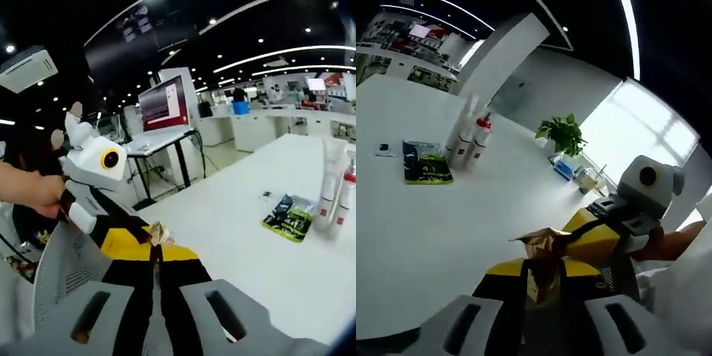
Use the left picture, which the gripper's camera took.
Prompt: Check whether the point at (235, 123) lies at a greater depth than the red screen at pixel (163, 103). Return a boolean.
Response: True

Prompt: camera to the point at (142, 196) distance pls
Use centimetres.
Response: ~182.4 centimetres

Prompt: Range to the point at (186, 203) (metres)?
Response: ~0.479 metres

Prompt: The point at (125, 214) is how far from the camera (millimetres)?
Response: ~188 millimetres

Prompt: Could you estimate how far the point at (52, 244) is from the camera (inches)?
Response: ~5.8 inches

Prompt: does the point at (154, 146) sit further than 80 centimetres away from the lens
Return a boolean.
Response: False

